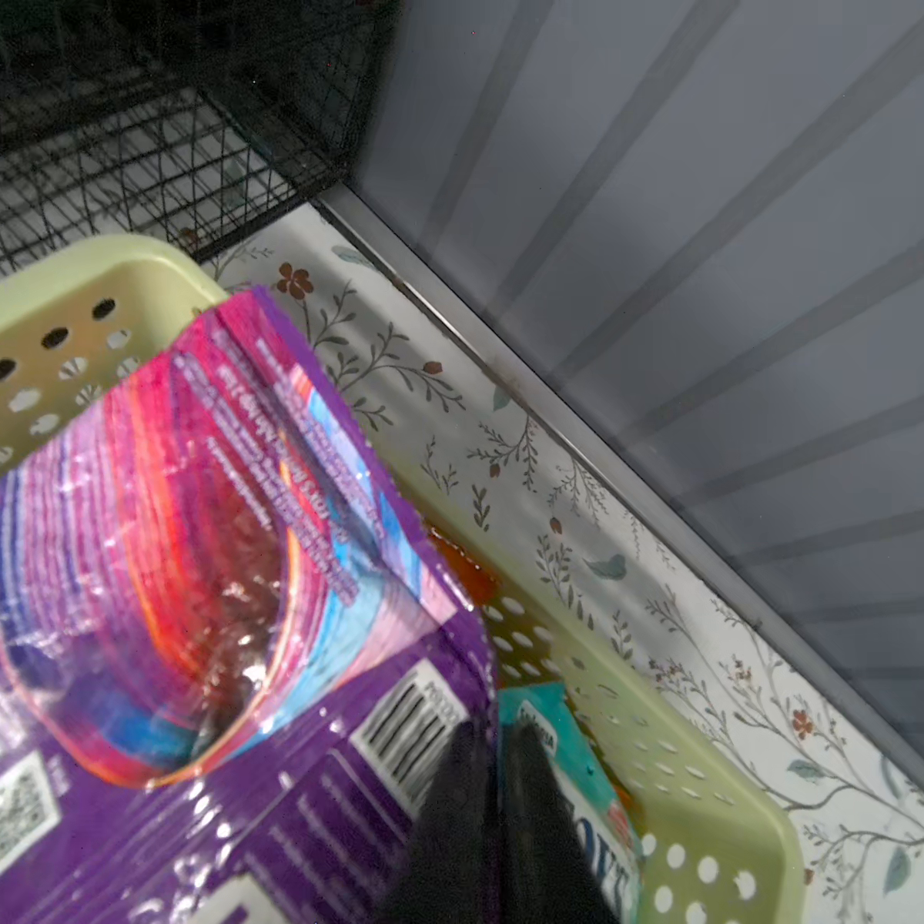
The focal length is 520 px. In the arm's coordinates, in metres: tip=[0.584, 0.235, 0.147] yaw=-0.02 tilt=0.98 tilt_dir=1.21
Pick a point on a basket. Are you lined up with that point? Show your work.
Basket: pixel (688, 800)
Going straight down, the gripper lands at: (353, 727)
Error right in the image ~ 0.137 m
Error up in the image ~ -0.026 m
Image right, in the arm's axes = (cos(yaw), sin(yaw)) = (cos(-0.02), sin(-0.02)) = (1.000, -0.020)
Image up, in the arm's axes = (-sin(yaw), cos(yaw)) = (0.020, 1.000)
Move = error right * image right + error up * image up = 0.137 * (1.000, -0.020) + (-0.026) * (0.020, 1.000) = (0.136, -0.029) m
Target = tip + move = (0.584, 0.235) + (0.136, -0.029) = (0.720, 0.206) m
Length of the move = sqrt(0.136**2 + (-0.029)**2) = 0.139 m
Lined up (within 0.02 m)? 0.139 >= 0.02, so no
